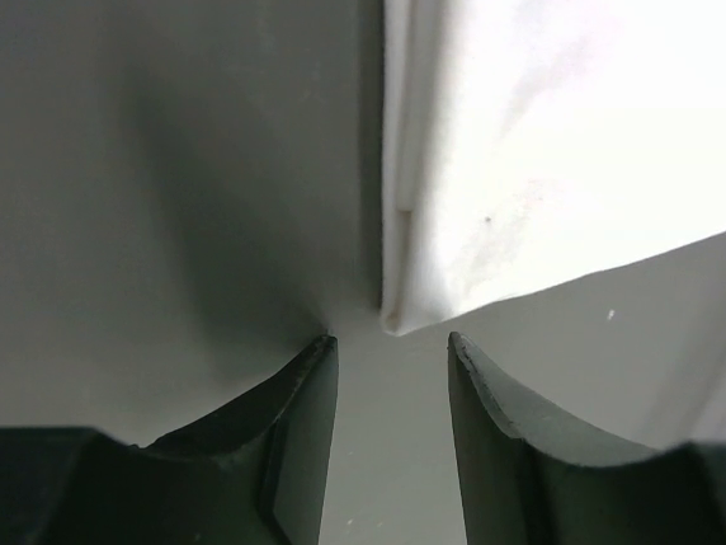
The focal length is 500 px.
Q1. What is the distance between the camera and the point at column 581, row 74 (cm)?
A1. Close to 12.6 cm.

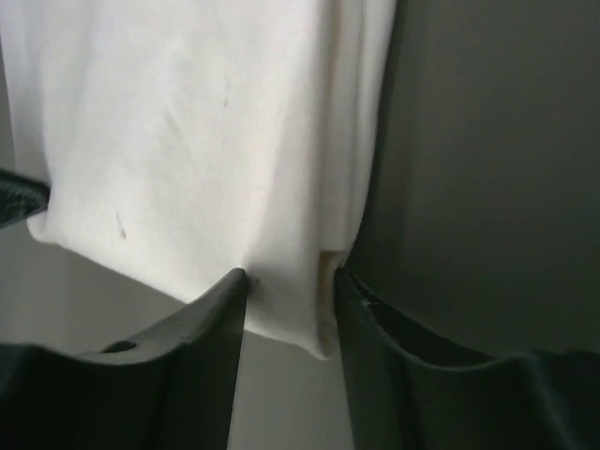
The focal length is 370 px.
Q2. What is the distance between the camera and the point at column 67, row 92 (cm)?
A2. Close to 23.7 cm.

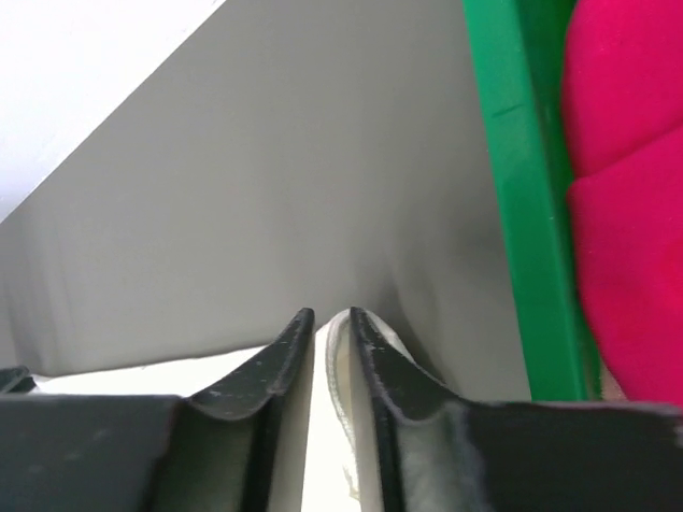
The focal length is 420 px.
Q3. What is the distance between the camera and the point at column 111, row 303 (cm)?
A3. Close to 36.6 cm.

